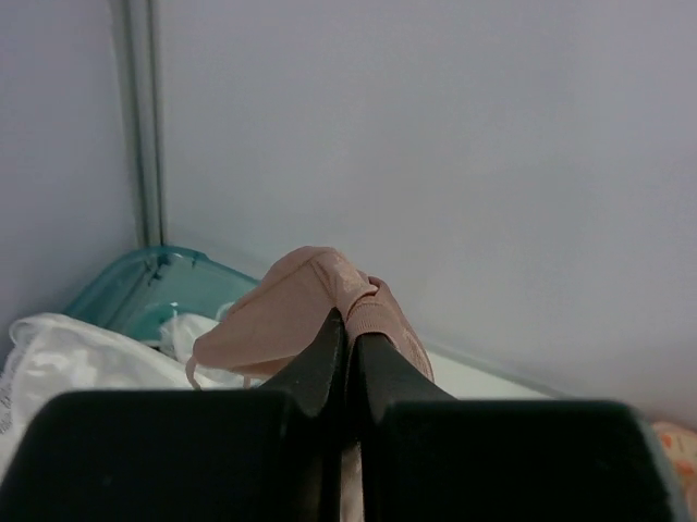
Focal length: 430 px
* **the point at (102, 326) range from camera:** 490 millimeters.
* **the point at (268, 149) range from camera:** 464 millimeters.
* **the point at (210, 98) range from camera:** 432 millimeters.
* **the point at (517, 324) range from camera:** 585 millimeters.
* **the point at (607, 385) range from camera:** 643 millimeters.
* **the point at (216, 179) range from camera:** 514 millimeters.
